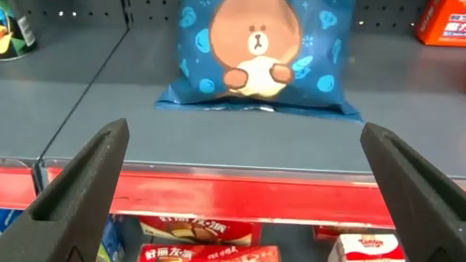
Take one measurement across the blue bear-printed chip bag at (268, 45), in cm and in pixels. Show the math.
True span ≈ 16.7 cm
Endpoints: (178, 45), (346, 45)
Span in pixels = 346 - 178 = 168 px
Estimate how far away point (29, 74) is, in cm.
37.1
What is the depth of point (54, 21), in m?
0.483
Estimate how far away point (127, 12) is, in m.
0.467
